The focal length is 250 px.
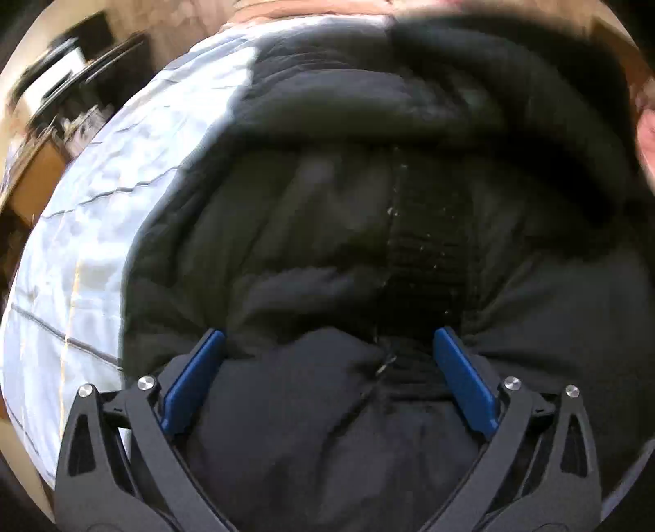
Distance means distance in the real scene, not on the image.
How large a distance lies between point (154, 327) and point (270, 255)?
0.074m

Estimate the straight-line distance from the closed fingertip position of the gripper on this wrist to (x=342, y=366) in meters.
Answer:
0.036

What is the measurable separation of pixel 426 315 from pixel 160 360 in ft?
0.434

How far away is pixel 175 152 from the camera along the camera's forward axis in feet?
0.598

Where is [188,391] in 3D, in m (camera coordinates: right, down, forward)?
(-0.049, 0.046, 0.071)

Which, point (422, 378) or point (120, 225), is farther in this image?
point (120, 225)

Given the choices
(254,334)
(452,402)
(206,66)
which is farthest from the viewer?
(206,66)

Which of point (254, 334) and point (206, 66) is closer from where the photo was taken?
point (254, 334)

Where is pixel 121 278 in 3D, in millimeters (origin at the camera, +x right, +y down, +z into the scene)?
(-141, 11, 130)

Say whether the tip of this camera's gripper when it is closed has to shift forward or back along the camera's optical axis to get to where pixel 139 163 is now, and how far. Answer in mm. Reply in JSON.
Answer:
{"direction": "forward", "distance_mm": 56}

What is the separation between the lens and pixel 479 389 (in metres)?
0.066

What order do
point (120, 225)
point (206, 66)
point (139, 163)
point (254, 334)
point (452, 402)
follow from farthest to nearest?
point (206, 66) → point (139, 163) → point (120, 225) → point (254, 334) → point (452, 402)

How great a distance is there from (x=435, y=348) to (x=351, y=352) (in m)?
0.041

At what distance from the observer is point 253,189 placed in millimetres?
138

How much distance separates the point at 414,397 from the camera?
3.55 inches

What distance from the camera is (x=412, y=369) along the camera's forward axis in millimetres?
101

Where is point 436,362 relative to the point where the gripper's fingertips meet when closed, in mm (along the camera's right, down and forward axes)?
(51, 13, -27)

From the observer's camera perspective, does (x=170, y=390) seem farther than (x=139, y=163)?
No

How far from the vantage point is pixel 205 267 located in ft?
0.408

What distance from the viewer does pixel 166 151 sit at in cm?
18.6

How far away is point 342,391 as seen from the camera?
0.088m

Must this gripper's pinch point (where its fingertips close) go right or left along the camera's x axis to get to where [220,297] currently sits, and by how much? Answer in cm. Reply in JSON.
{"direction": "left", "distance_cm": 5.5}

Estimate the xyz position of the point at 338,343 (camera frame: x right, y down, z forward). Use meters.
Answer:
(0.005, 0.035, 0.104)

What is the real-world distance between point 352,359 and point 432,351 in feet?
0.135

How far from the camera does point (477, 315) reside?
0.377 ft

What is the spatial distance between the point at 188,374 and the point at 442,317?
11.5 cm
